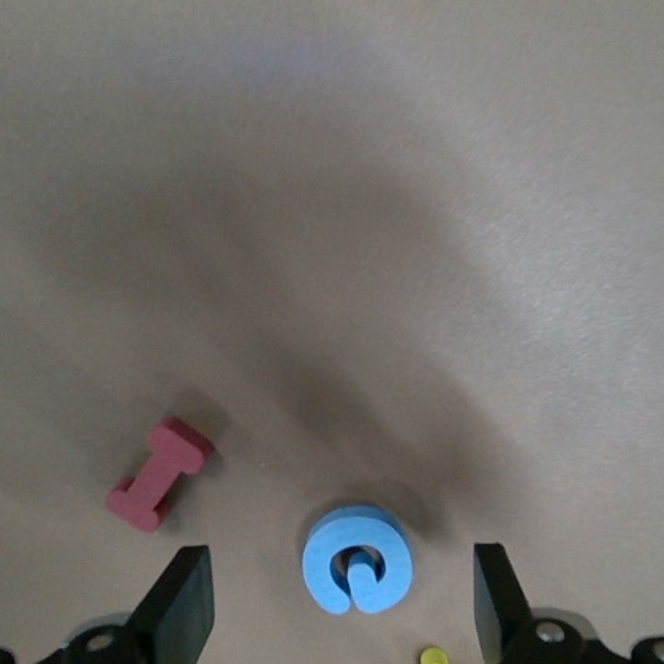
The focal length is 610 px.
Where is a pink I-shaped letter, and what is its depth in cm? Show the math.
Pixel: (181, 451)
Opposite edges: (128, 521), (190, 429)
Span in pixels = sqrt((190 - 128)^2 + (521 - 429)^2) = 111 px
Actual span ≈ 3.2 cm
Depth = focal length * actual span / span in pixels = 610 * 3.2 / 111 = 17.6 cm
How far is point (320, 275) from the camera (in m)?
0.16
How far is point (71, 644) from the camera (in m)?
0.11
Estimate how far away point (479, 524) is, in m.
0.18
